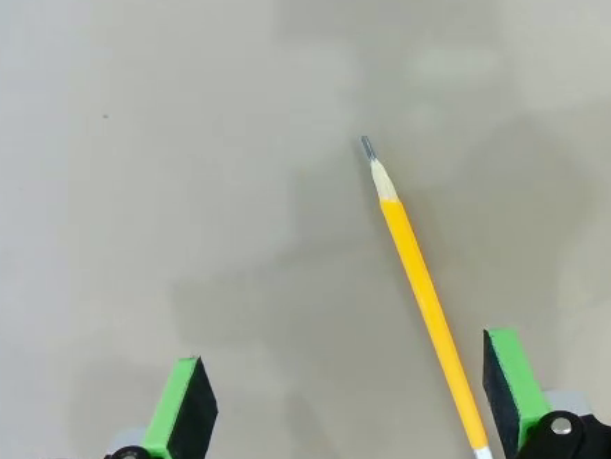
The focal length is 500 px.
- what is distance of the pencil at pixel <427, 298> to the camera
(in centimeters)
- 18.7 centimeters
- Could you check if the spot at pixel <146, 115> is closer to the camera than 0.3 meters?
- Yes
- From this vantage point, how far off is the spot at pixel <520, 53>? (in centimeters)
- 16.4 centimeters
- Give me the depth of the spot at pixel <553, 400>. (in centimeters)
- 10.6 centimeters
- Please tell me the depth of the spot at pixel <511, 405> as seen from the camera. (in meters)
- 0.105 meters
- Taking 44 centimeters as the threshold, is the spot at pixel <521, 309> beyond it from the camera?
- No
